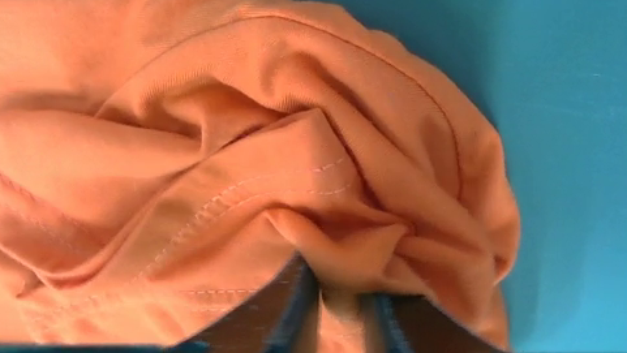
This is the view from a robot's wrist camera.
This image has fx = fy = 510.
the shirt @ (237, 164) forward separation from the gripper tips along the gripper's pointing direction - 0.005 m.
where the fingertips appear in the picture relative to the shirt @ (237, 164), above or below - Below.
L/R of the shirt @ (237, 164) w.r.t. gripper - Left.
